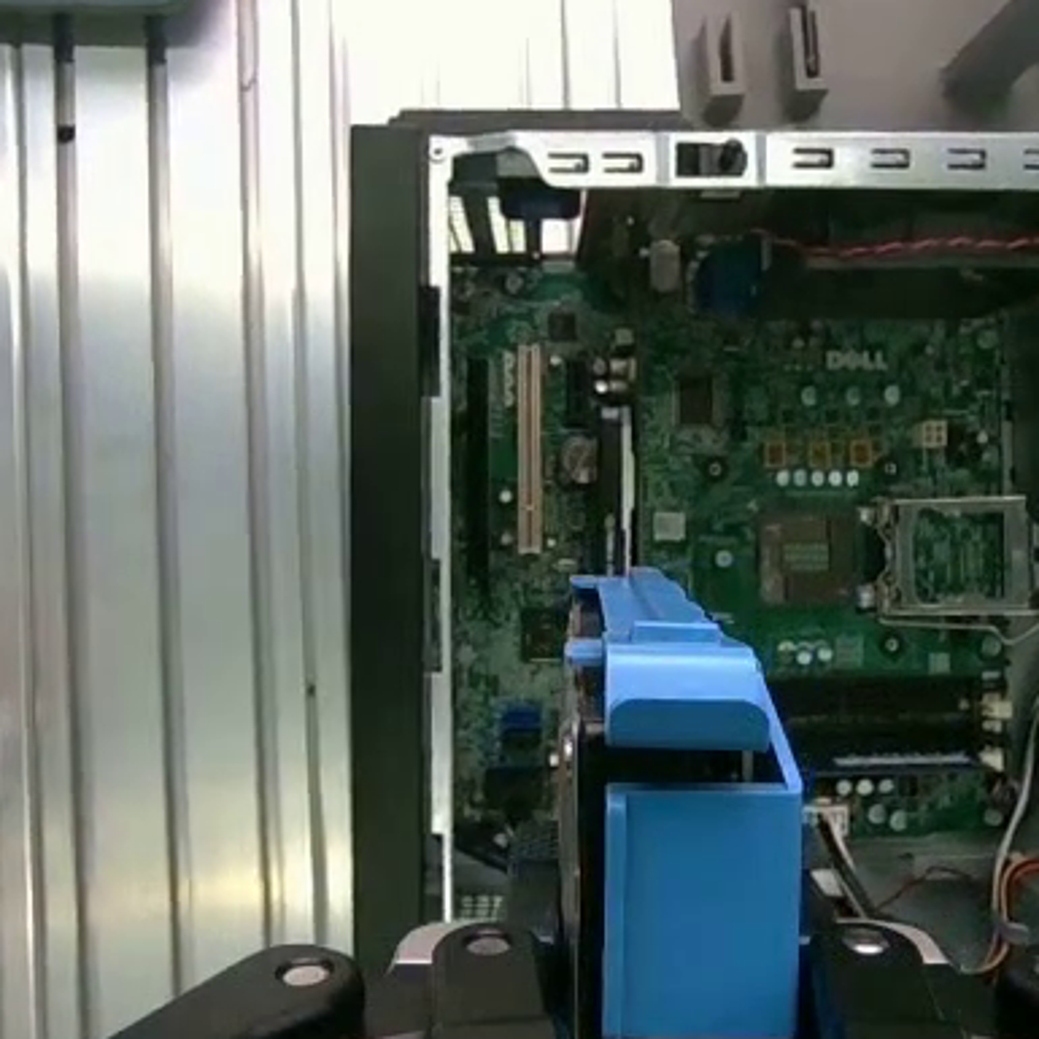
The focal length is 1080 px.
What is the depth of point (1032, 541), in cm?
43.1
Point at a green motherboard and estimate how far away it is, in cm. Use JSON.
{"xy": [813, 468], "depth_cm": 44.9}
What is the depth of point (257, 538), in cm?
46.4
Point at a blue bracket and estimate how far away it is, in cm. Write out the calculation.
Location: (705, 854)
Opposite edges: (606, 815), (800, 797)
Span in the image = √((800 - 606)² + (815 - 797)²) = 195 px
True span ≈ 2.0 cm
Depth = focal length · true span / span in the image = 1080 · 2.0 / 195 = 11.1 cm
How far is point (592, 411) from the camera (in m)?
0.447
